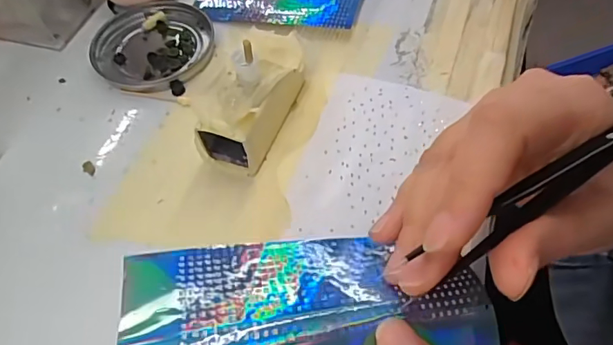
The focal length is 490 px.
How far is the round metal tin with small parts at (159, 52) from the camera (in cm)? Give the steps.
Opposite edges: (89, 46), (215, 46)
Physical span ≈ 8.5 cm
Span in the image = 215 − 89 = 126 px
Depth = focal length × physical span / span in the image = 490 × 8.5 / 126 = 33.1 cm
